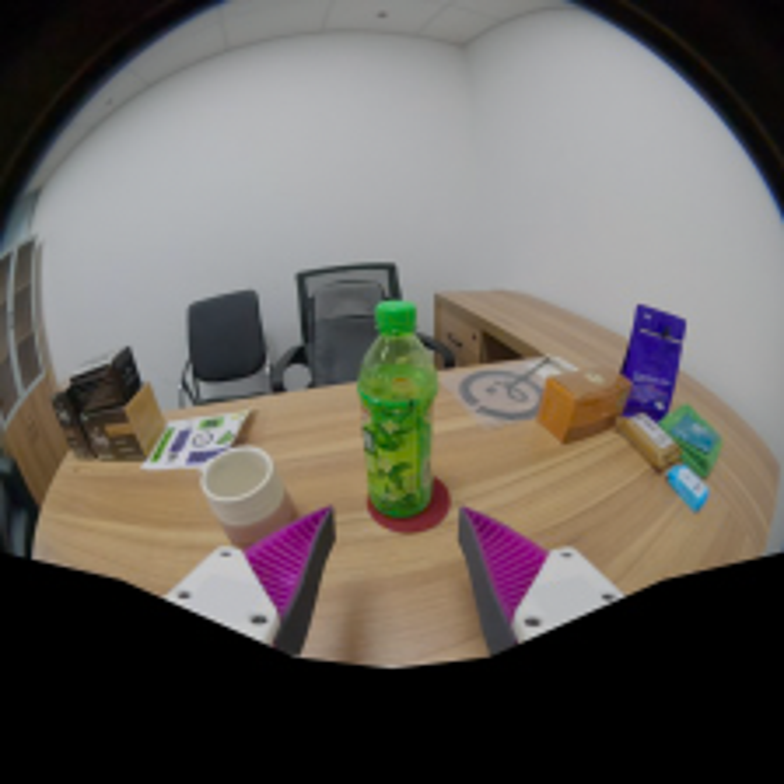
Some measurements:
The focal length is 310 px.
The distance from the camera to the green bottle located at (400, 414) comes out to 21.9 cm.
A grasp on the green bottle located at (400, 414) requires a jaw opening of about 5.2 cm.
